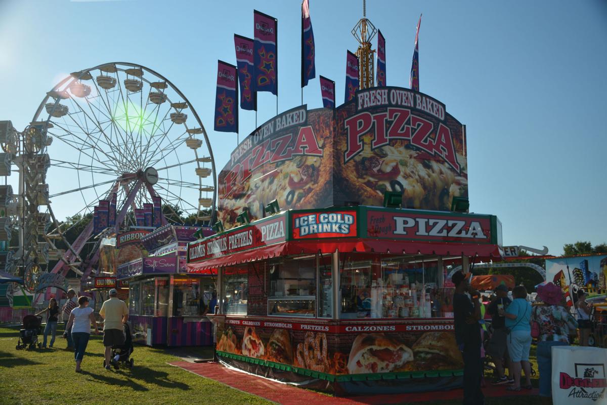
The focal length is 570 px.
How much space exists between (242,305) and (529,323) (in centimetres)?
658

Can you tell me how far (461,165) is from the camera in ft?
39.3

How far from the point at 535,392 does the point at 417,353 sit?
6.56 ft

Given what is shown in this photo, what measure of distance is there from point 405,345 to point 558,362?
318cm

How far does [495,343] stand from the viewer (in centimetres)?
1029

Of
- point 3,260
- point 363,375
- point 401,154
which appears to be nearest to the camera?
point 363,375

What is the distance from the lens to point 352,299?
10.0 m

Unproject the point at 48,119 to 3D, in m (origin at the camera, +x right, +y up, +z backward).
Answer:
(-14.22, 4.64, -32.00)

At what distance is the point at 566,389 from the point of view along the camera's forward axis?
6863 millimetres

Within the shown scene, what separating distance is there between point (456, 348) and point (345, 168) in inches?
150

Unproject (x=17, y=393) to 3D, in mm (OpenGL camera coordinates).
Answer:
(-4810, -3203, -9641)

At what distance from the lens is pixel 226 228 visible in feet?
51.3

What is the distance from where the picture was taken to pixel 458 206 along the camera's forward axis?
1087cm

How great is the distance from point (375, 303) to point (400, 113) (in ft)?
12.4

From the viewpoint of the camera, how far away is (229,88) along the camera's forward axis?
53.6 ft

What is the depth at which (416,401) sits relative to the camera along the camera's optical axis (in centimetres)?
885

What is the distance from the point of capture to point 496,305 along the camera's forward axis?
33.2 feet

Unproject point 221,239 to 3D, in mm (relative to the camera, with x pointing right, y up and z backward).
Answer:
(-1948, -869, -13586)

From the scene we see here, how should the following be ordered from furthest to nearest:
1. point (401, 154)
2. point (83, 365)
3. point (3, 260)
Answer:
point (3, 260) → point (83, 365) → point (401, 154)

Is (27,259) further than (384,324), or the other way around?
(27,259)

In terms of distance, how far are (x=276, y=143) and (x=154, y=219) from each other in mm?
25305

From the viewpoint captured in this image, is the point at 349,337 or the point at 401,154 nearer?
the point at 349,337

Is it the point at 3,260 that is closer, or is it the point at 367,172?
the point at 367,172
